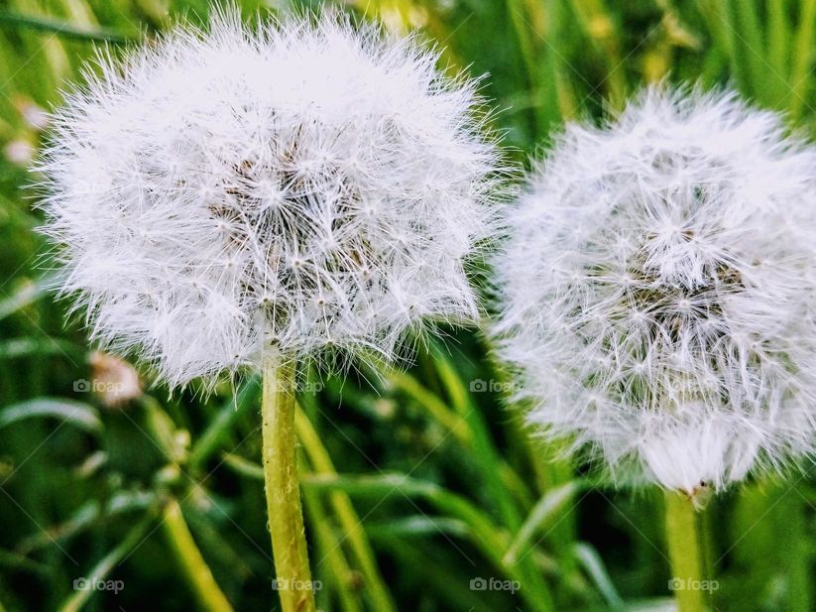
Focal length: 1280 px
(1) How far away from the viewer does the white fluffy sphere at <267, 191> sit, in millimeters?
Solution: 133 millimeters
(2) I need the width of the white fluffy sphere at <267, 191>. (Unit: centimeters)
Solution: 4.8 centimeters
